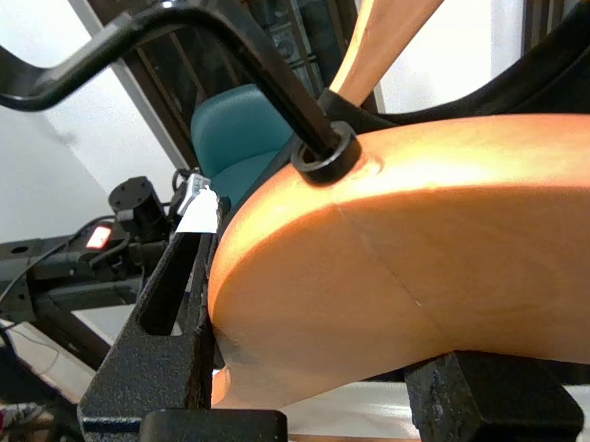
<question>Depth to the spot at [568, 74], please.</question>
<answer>28.7 cm.</answer>
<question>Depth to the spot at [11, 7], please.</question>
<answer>121.7 cm.</answer>
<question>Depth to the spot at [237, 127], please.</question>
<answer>151.2 cm.</answer>
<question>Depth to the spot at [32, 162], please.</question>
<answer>133.9 cm.</answer>
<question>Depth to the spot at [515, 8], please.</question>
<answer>135.8 cm.</answer>
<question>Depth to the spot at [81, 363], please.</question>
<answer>148.0 cm.</answer>
